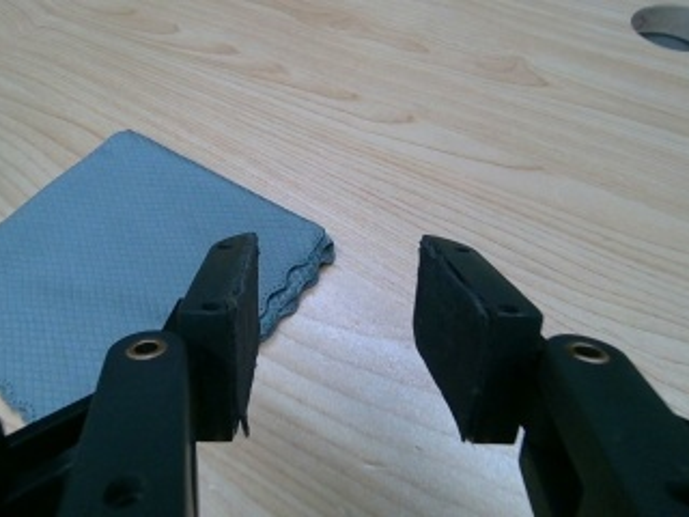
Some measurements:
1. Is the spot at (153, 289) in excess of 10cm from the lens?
Yes
